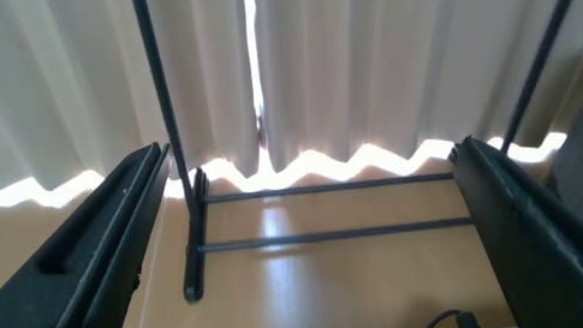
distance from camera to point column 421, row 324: 80.7 cm.
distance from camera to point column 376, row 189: 108.6 cm.
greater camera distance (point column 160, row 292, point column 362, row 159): Point column 362, row 159.
